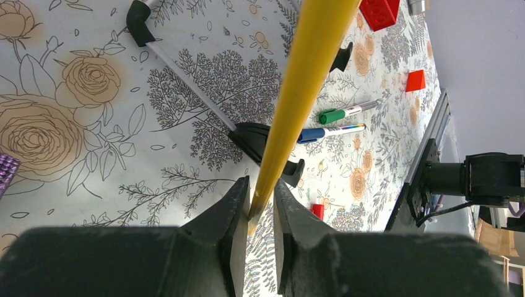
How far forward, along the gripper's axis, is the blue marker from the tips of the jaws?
0.10 metres.
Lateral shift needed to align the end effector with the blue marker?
Right by 0.05 metres.
